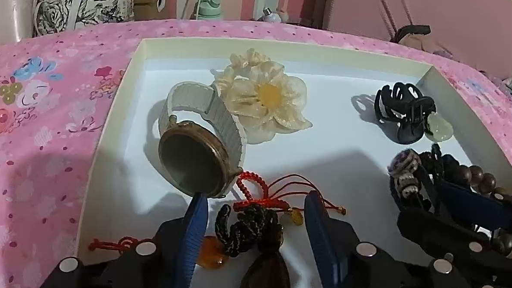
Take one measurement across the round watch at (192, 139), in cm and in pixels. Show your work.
Real size ≈ 5.0 cm
Edge pixels: (159, 139), (246, 139)
Apparent size = 246 - 159 = 87 px
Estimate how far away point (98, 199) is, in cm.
11.5
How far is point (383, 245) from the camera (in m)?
0.140
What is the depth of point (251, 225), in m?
0.122
